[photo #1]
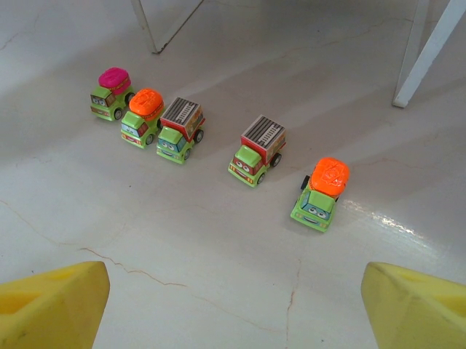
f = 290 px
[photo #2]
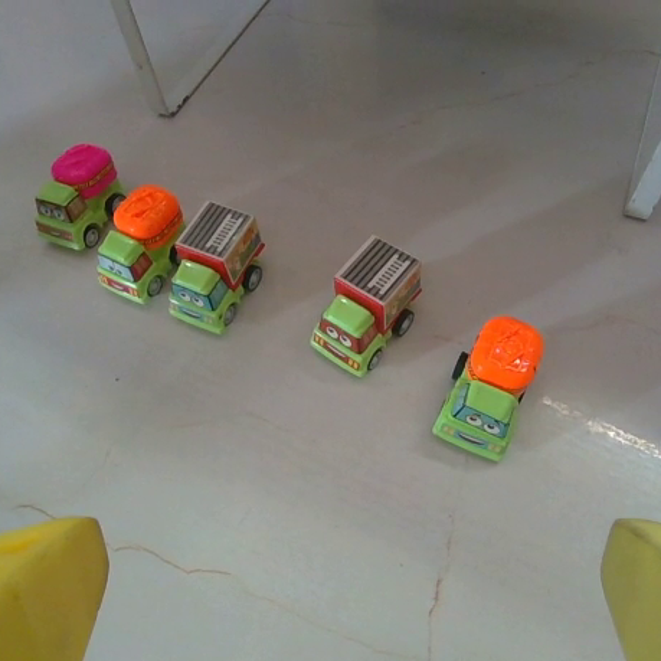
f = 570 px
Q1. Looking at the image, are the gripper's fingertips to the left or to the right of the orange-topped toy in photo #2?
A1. right

